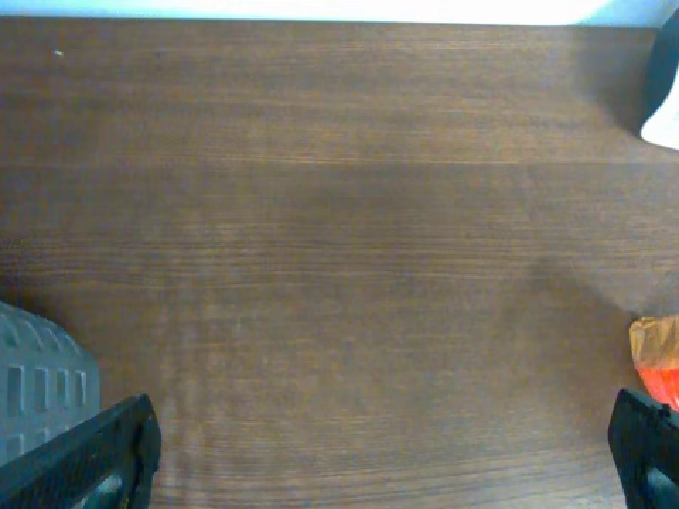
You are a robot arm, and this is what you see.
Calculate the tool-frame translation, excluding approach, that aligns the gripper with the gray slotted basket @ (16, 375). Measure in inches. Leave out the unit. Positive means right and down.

-7.5, 3.3

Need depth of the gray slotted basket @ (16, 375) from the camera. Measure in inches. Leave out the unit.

9.1

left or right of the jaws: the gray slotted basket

left

